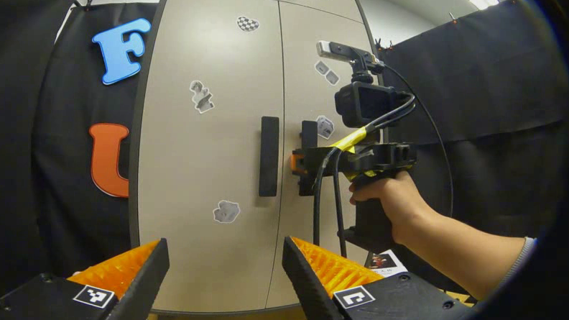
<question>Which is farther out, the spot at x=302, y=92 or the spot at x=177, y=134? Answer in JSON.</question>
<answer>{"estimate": "spot at x=302, y=92"}</answer>
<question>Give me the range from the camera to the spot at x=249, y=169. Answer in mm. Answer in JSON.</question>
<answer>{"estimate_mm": 369}</answer>
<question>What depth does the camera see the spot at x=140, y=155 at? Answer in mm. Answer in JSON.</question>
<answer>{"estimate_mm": 302}</answer>
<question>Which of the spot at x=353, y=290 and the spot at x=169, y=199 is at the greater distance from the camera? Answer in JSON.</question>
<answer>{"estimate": "spot at x=169, y=199"}</answer>
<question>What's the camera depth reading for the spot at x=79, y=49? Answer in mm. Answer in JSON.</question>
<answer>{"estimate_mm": 512}</answer>
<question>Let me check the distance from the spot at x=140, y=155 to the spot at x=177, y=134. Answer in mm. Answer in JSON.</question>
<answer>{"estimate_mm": 72}</answer>
